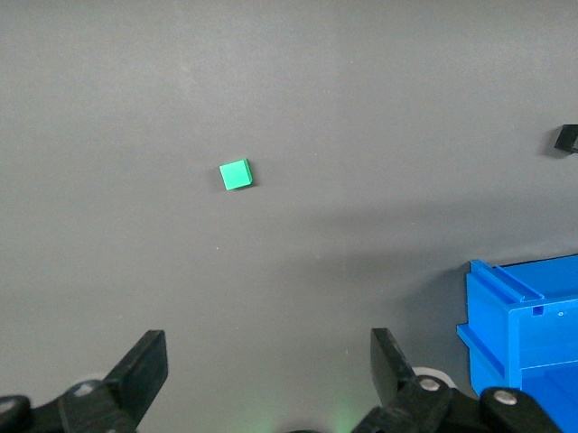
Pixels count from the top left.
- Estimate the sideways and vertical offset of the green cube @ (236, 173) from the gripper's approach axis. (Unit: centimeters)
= left by 6.9, up by 9.9
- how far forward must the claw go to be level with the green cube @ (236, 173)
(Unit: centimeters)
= 34.2
